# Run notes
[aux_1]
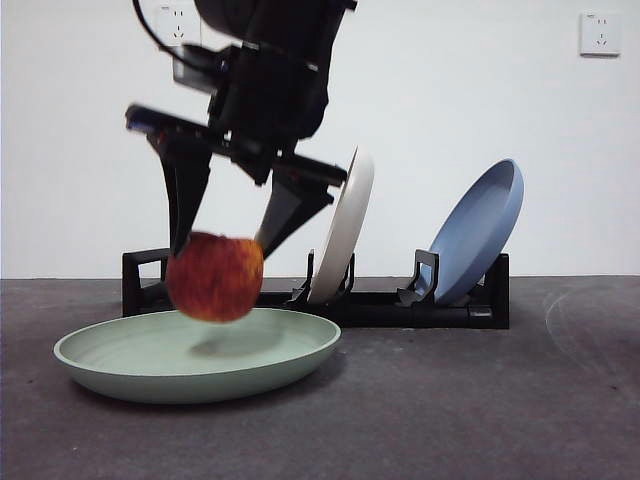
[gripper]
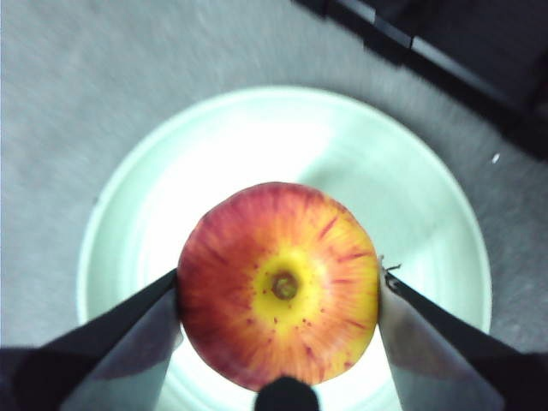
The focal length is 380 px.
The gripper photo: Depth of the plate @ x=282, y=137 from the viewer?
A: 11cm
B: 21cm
B

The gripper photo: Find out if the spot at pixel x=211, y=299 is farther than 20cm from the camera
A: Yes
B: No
B

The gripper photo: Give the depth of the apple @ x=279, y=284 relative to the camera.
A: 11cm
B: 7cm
A

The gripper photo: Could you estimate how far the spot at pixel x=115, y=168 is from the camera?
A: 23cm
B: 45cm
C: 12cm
A

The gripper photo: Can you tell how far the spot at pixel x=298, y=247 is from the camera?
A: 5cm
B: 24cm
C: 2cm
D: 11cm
D

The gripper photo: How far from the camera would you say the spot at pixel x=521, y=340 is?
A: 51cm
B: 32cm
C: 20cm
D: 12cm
C

